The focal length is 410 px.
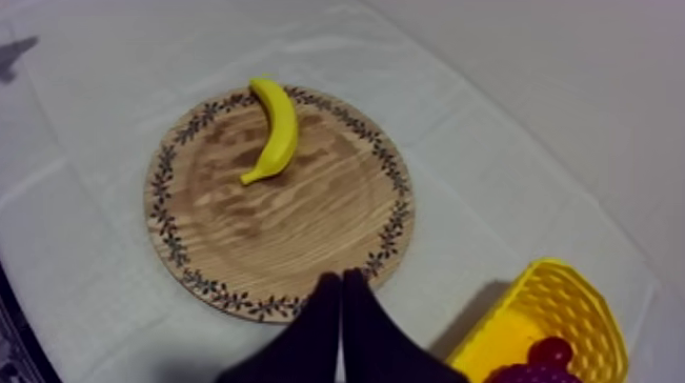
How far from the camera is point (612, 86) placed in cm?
49.1

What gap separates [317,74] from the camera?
570mm

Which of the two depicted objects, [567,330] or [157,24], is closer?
[567,330]

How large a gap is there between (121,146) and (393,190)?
334 mm

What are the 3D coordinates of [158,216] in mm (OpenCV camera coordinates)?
(-196, 26, 404)

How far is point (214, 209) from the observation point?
1.411 feet

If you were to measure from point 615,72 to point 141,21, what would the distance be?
0.728 m

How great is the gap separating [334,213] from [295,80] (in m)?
0.210

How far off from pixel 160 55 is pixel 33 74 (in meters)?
0.209

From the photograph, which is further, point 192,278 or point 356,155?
point 356,155

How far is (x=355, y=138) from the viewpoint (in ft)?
1.682

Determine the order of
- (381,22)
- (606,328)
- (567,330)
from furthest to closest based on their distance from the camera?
(381,22) > (567,330) > (606,328)

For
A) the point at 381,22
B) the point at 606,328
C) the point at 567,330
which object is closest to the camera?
the point at 606,328

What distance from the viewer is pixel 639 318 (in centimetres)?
47.8

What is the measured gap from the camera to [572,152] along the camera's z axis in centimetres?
57.5

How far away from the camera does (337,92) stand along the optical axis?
56.0 centimetres

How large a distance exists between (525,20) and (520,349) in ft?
1.542

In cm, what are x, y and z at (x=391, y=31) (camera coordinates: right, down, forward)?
(8.3, -27.6, 66.2)

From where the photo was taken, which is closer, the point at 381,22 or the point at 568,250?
the point at 568,250

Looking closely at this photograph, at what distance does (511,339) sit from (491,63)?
0.428 meters

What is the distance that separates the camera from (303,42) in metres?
0.600

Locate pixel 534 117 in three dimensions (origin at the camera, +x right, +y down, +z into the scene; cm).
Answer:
(30.6, -12.0, 59.8)

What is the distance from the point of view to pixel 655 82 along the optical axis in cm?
44.1
